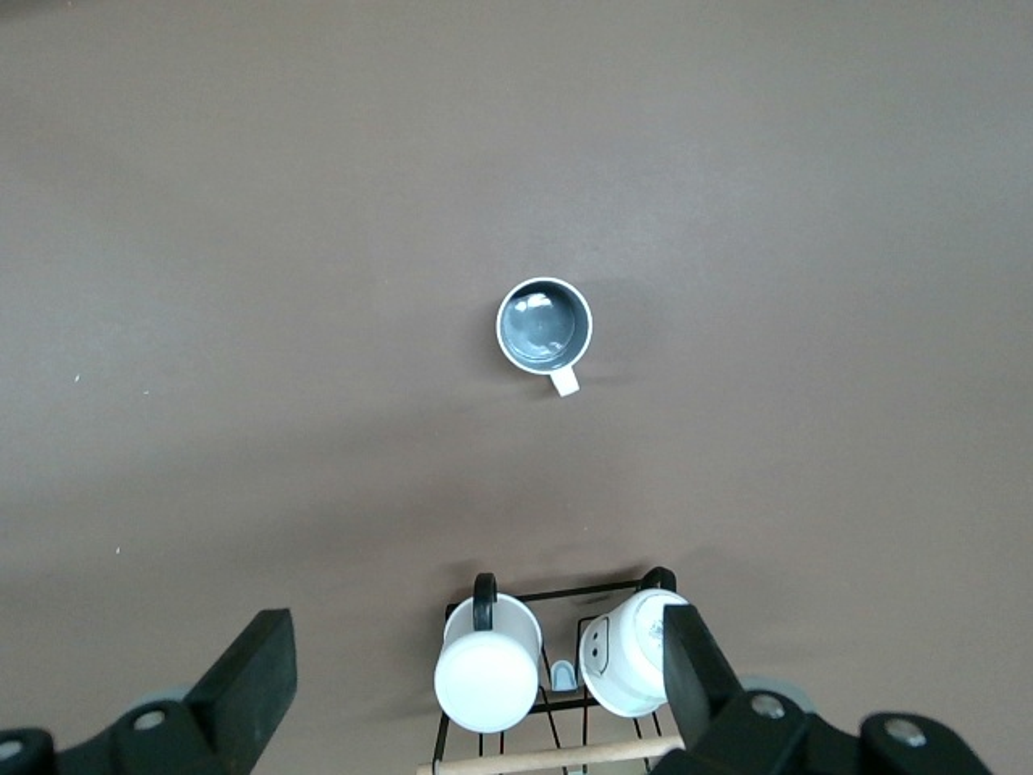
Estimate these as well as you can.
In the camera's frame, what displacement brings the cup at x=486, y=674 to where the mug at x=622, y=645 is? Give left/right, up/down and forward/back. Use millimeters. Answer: right: 110, then up: 25, then back: 3
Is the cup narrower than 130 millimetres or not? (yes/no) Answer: Yes.
